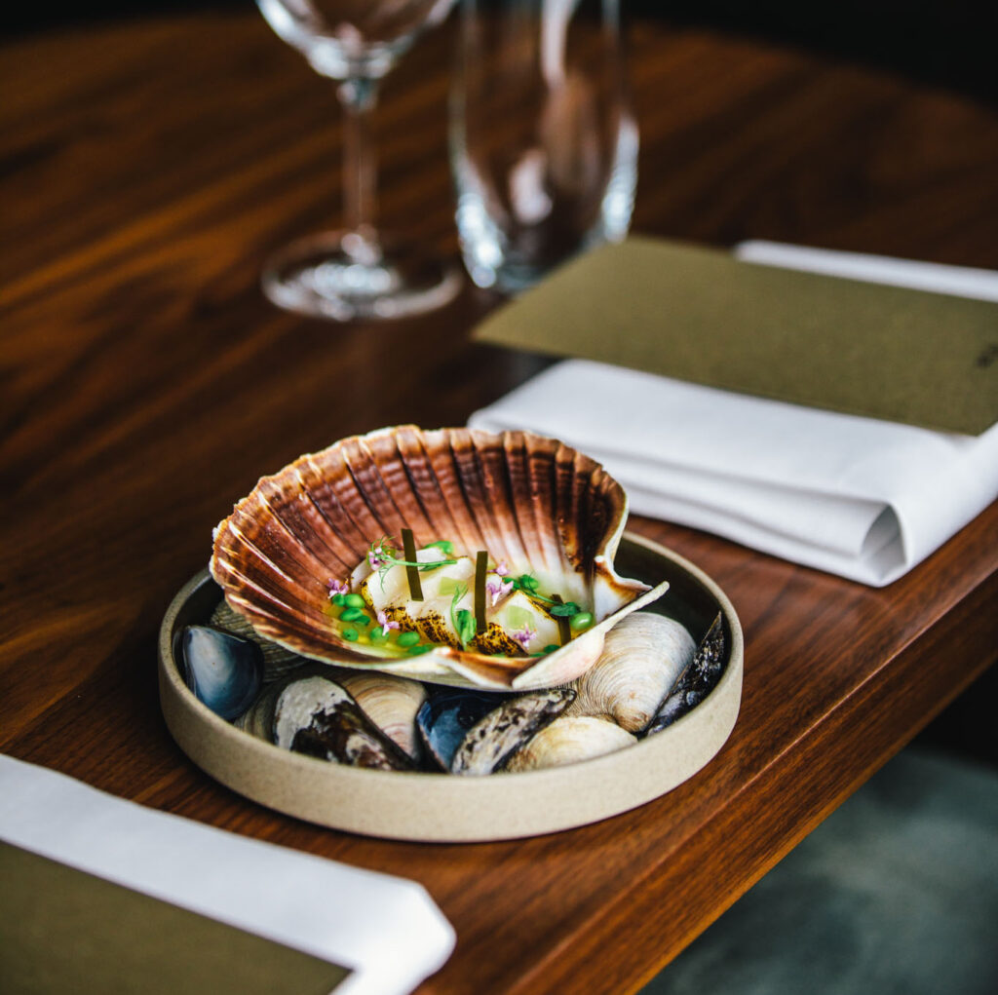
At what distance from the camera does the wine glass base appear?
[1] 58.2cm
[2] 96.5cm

[2] 96.5cm

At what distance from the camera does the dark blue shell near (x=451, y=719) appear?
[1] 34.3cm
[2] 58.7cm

[2] 58.7cm

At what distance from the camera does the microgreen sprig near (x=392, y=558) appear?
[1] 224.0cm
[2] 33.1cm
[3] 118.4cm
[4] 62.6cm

[4] 62.6cm

